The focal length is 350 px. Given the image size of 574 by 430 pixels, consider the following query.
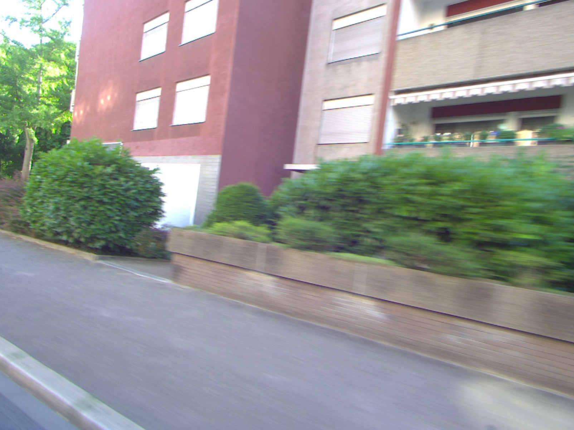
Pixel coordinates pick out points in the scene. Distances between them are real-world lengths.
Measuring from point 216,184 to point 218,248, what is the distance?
213 inches

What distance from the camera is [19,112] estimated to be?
19592mm

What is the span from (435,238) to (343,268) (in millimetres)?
1351

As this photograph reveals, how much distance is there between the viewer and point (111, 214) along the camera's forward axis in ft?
24.5

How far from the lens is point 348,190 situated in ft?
16.0

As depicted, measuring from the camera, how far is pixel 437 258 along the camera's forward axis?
4073mm

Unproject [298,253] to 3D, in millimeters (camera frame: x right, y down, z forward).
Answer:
(156, 520, 4893)

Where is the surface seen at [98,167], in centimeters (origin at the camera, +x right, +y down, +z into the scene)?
(-428, -105, 795)

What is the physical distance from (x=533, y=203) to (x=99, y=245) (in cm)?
757

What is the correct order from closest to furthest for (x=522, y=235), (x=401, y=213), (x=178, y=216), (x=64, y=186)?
1. (x=522, y=235)
2. (x=401, y=213)
3. (x=64, y=186)
4. (x=178, y=216)

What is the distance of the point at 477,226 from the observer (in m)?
4.15

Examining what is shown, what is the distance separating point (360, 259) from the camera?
4.55 meters

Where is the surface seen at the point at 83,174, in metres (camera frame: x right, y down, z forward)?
(-4.37, -0.84, 7.48)

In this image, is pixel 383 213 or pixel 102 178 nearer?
pixel 383 213

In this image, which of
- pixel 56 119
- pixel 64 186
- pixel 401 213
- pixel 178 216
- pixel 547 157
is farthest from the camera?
pixel 56 119

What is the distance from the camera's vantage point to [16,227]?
29.8 ft

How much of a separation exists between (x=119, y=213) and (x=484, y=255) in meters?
7.08

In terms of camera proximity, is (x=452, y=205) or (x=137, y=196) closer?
(x=452, y=205)

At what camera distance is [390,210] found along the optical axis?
15.3ft

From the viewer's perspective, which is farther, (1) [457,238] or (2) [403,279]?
(1) [457,238]

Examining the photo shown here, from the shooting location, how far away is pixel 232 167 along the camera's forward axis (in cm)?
1107

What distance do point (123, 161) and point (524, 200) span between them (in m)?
7.72

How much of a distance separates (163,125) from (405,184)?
35.4ft
